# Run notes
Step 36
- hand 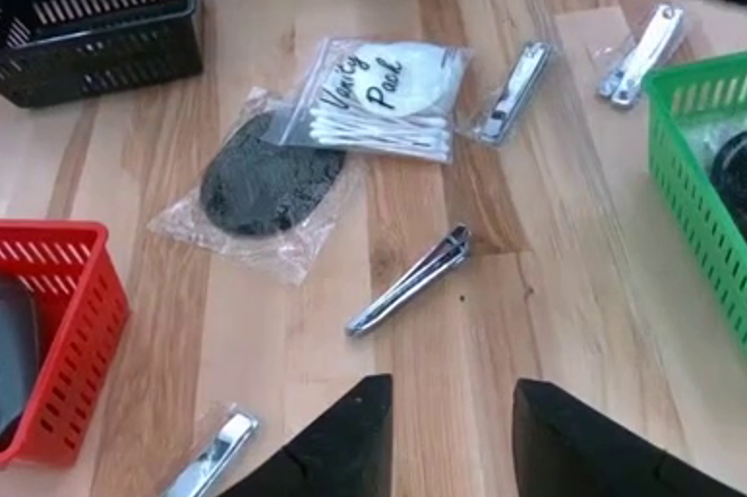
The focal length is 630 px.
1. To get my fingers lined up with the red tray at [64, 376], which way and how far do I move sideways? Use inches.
My estimate is 6.0 inches left.
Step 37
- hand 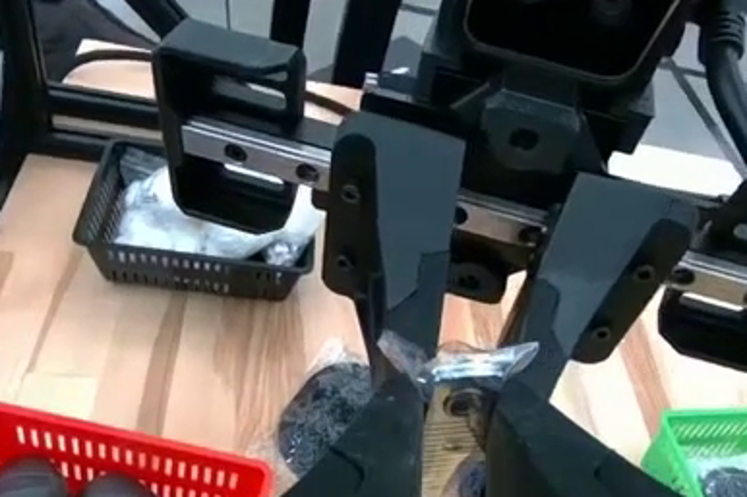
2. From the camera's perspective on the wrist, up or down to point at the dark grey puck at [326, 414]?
Shift down, then it points at the dark grey puck at [326, 414].
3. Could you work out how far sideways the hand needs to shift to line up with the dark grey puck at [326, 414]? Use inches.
Best guess: 2.2 inches left.
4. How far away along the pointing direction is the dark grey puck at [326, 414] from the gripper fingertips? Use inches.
I'd say 10.3 inches.
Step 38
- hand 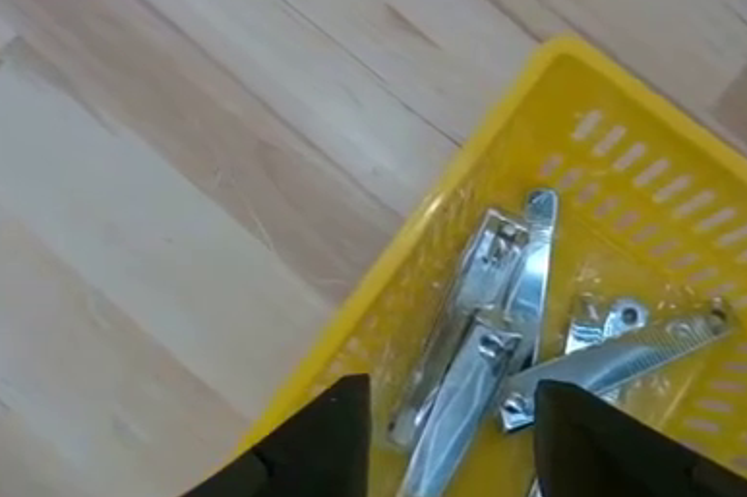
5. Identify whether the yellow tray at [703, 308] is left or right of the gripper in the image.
I'd say right.
